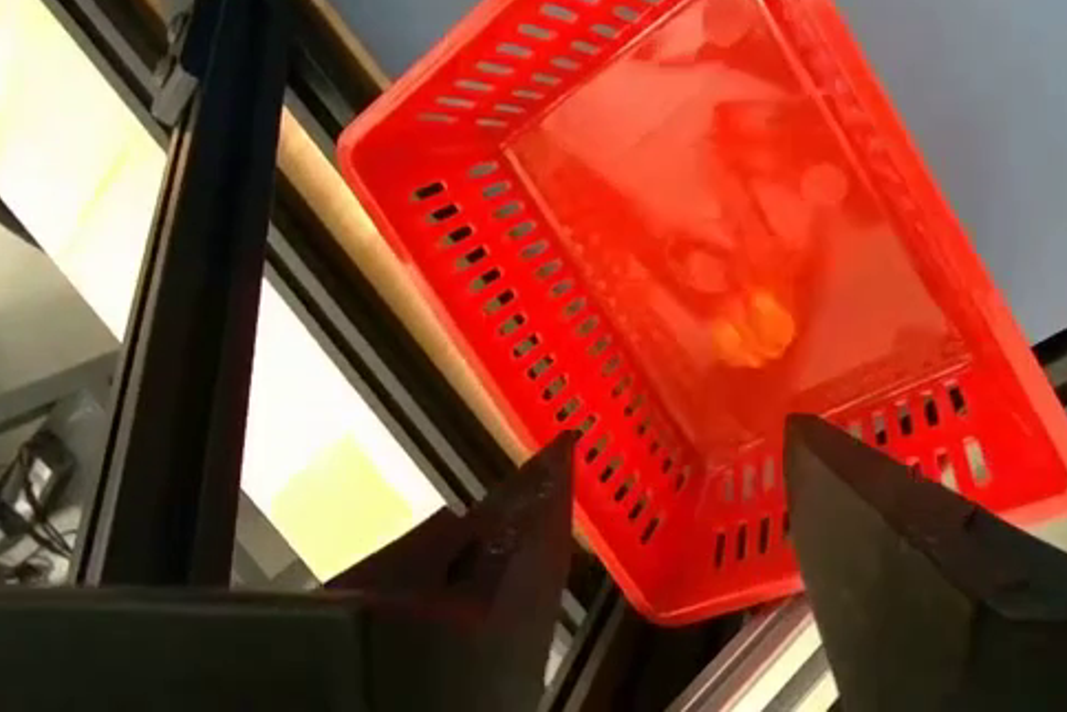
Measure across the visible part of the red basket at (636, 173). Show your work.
Actual size ≈ 11.2 cm
Edge pixels: (499, 400), (918, 160)
Apparent size = √((918 - 499)² + (400 - 160)²) = 483 px
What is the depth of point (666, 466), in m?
0.22
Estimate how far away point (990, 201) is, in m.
0.18
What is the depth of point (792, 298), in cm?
20.2
